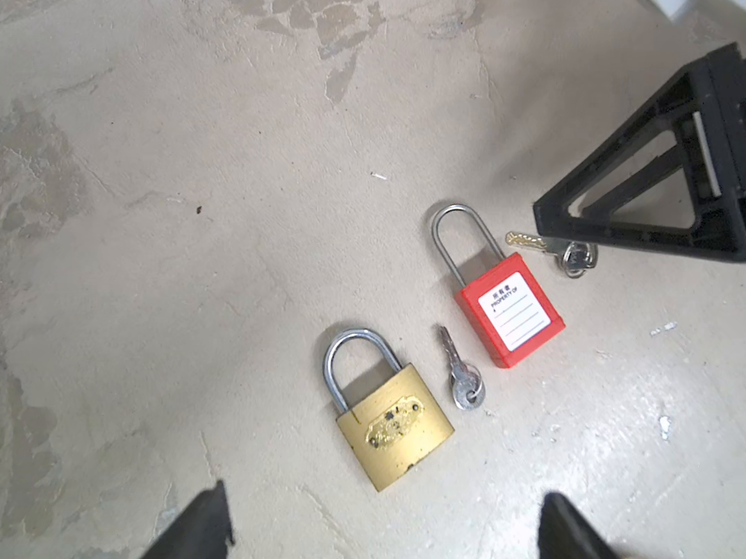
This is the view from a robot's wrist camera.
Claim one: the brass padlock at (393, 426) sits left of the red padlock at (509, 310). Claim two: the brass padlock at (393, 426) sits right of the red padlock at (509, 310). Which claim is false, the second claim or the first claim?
The second claim.

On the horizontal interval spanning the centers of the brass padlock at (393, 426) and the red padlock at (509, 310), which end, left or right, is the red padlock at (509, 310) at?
Right.

